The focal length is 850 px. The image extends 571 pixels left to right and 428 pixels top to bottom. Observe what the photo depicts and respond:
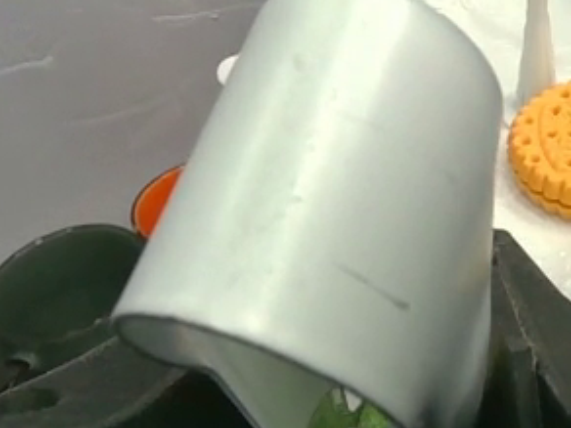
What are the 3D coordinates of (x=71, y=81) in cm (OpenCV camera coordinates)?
(-14.4, -9.2, 60.7)

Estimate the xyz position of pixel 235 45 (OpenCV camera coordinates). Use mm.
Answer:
(-36, -128, 650)

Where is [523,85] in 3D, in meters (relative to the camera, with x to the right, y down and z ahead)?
(0.068, -0.037, 0.235)

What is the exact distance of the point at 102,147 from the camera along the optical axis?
2.111 ft

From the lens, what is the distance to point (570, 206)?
0.665 feet

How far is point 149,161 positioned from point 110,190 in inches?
1.40

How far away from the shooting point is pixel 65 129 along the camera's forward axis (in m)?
0.622

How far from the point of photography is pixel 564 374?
0.258ft

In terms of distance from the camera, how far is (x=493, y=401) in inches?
4.51

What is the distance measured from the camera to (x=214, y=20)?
633 mm

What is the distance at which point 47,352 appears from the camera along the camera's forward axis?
0.467 metres

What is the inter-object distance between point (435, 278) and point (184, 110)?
22.81 inches

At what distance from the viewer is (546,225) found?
0.206 meters

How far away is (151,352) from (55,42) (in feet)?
1.747

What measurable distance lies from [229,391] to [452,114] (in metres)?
0.040

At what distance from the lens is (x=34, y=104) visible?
0.604 m
